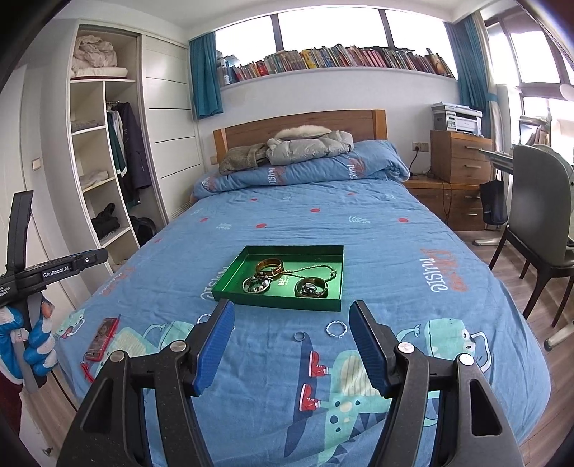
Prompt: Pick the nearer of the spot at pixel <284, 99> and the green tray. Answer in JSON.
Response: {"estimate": "green tray"}

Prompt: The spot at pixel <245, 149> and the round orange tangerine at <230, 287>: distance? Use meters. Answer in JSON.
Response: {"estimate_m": null}

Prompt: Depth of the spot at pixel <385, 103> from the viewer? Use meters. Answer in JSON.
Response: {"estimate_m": 1.52}

